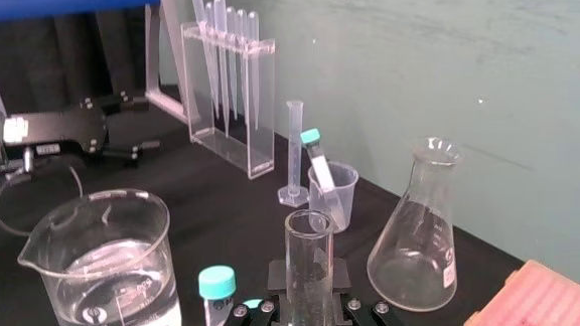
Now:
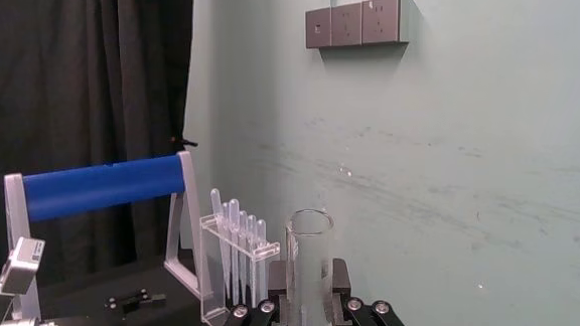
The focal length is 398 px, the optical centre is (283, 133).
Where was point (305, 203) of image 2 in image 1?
[294, 38]
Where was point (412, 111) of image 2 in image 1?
out of view
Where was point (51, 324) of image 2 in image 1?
[20, 119]
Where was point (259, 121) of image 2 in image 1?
out of view
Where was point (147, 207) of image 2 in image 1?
[120, 43]
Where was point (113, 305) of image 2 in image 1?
[89, 105]
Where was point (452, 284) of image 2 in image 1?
[450, 102]
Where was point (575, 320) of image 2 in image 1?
[576, 121]
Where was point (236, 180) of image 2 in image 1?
hidden
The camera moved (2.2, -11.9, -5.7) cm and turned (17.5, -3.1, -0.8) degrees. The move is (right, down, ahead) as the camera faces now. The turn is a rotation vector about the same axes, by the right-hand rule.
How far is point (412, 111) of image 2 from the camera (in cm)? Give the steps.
Same point in image 1: out of view, so can't triangulate
Depth ≈ 76.7 cm
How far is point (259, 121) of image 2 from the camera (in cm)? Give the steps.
Same point in image 1: out of view, so can't triangulate
Depth ≈ 119.4 cm
